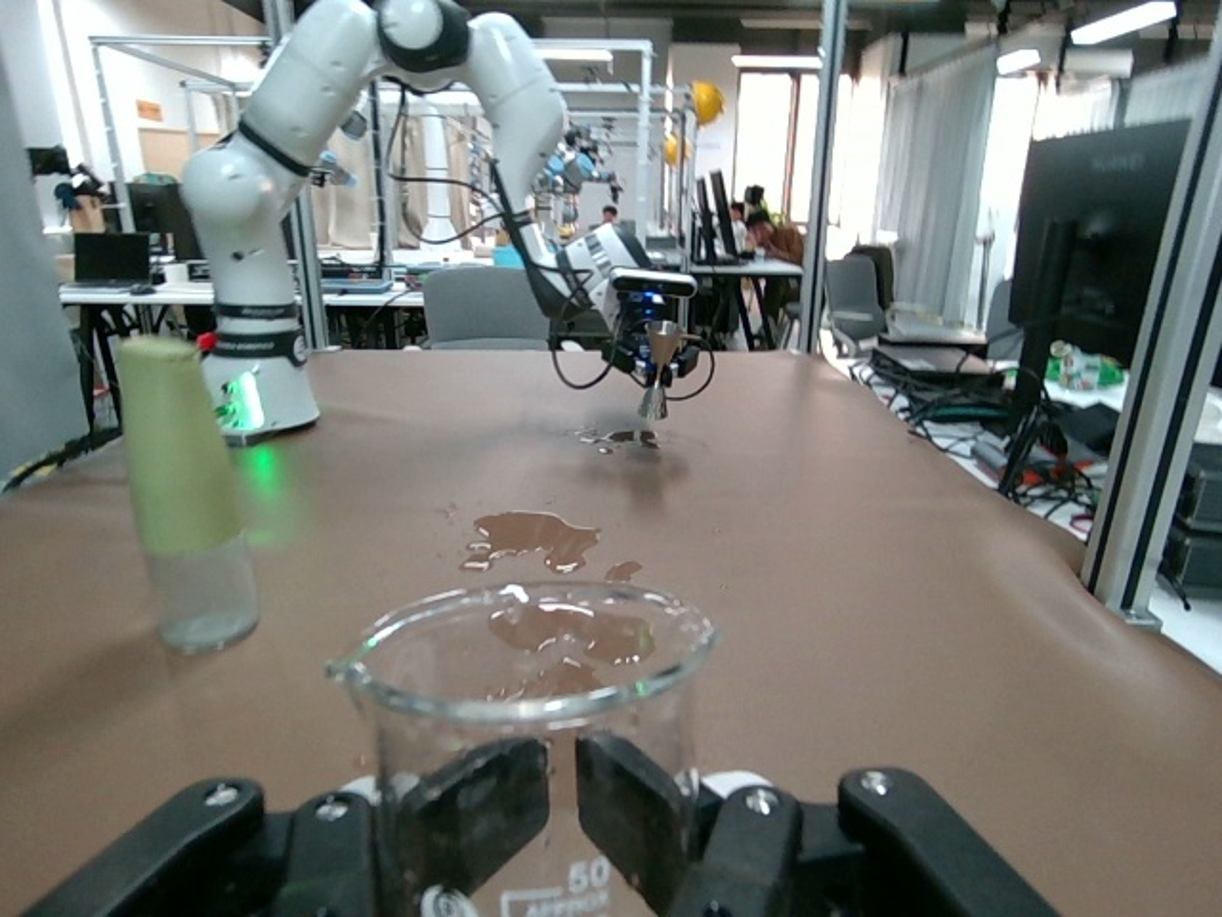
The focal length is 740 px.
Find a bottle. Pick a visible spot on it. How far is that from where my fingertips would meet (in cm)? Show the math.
Where the fingertips would meet: at (566, 730), depth ≈ 16.4 cm
Bottle: at (184, 497), depth ≈ 53.4 cm
Ahead = object depth − fingertip depth = 53.4 − 16.4 = 37.0 cm
Right of the fingertips ≈ -30.3 cm
Down from the fingertips ≈ -3.3 cm
Total distance = √(ahead² + right² + down²) = √(37.0² + (-30.3)² + (-3.3)²) = 47.9 cm
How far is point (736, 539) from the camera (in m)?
0.774
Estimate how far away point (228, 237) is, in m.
0.960
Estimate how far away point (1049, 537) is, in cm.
78.4
